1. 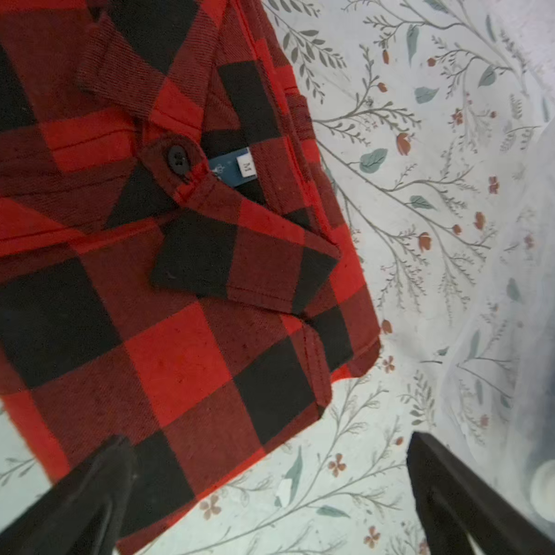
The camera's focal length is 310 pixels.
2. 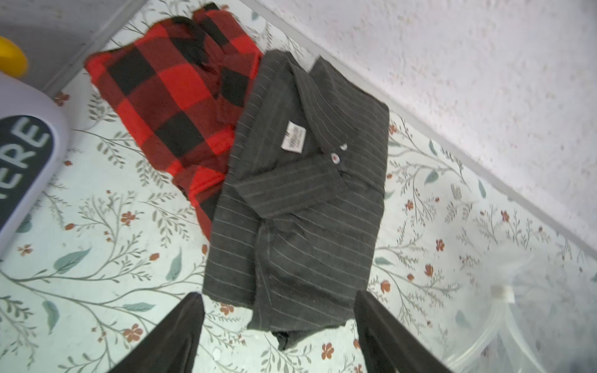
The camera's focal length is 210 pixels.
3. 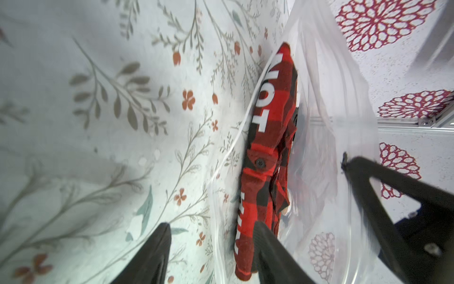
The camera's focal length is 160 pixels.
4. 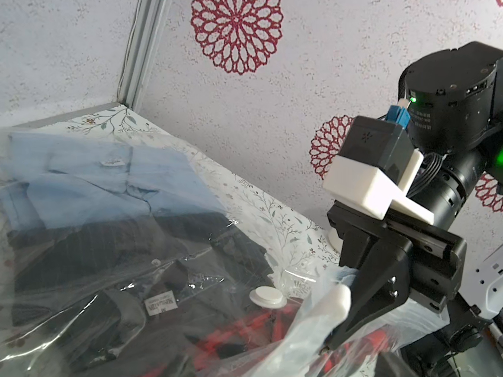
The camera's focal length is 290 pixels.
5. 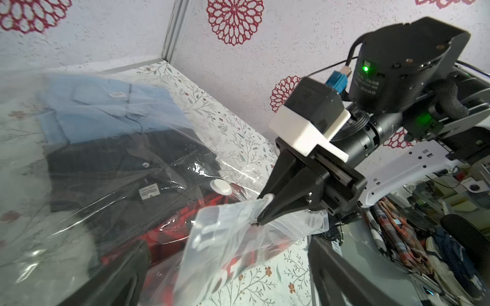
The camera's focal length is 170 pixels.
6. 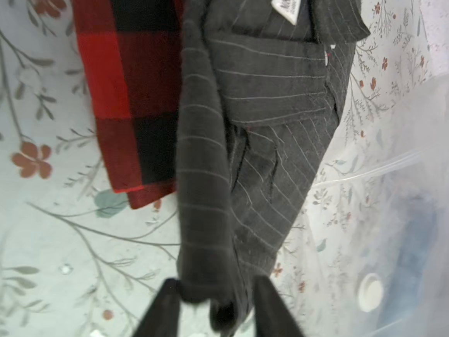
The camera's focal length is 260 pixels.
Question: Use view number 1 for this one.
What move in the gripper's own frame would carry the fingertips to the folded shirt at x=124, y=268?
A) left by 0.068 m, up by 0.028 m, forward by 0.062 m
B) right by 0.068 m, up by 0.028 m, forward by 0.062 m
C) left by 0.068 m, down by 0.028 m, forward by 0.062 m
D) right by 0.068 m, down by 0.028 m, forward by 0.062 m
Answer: A)

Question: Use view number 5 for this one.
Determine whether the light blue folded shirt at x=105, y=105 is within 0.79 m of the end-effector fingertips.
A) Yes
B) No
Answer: A)

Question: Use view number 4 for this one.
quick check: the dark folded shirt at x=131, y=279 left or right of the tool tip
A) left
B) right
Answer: A)

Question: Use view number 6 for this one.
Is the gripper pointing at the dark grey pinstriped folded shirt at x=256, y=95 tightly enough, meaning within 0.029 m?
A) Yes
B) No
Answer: B)

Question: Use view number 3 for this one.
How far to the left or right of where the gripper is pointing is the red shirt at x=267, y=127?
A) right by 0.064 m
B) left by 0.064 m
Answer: A)

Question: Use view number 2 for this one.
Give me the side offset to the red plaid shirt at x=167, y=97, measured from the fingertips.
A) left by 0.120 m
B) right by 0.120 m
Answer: A)

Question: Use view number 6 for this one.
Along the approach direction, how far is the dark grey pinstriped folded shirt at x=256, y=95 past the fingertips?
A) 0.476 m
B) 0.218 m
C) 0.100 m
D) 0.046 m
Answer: C)

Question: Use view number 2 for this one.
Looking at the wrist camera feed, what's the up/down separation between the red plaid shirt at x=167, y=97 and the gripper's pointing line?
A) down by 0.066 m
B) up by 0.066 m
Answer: B)

